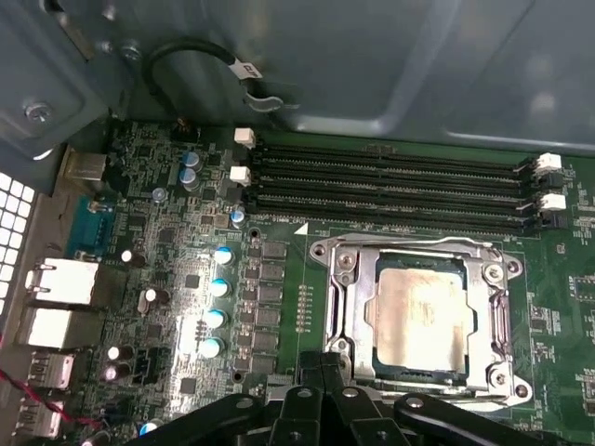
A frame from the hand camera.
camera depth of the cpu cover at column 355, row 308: 166 millimetres
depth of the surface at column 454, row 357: 159 millimetres
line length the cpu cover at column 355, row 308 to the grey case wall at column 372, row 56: 106 millimetres
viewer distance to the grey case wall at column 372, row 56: 144 millimetres
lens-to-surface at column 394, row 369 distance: 161 millimetres
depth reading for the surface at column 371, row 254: 172 millimetres
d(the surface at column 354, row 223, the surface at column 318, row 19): 91 millimetres
